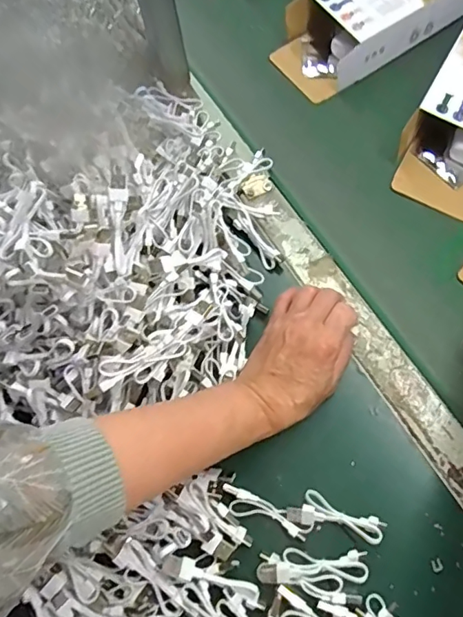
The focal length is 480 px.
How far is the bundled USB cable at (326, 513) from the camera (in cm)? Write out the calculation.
Endpoints: (288, 507), (376, 545)
Physical size ≈ 7.4 cm
Size in the image = √((376 − 288)² + (545 − 507)²) = 96 px
Distance = focal length × physical size / size in the image = 480 × 7.4 / 96 = 37.0 cm
